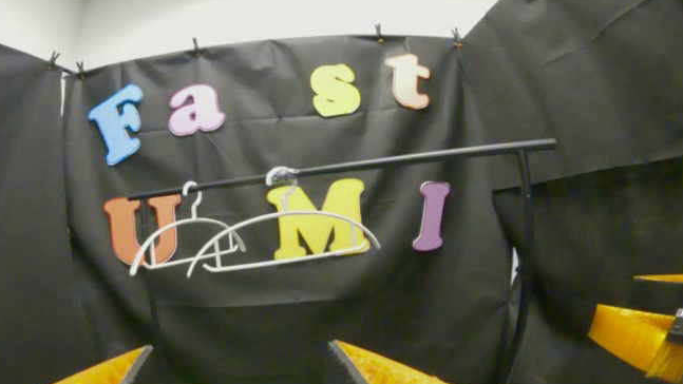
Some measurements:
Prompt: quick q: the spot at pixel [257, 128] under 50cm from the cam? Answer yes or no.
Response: no

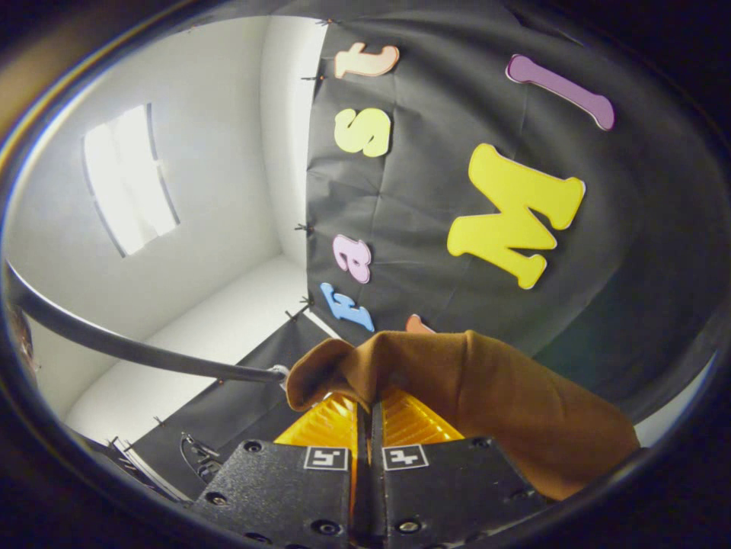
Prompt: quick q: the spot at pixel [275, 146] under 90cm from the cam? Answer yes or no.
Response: no

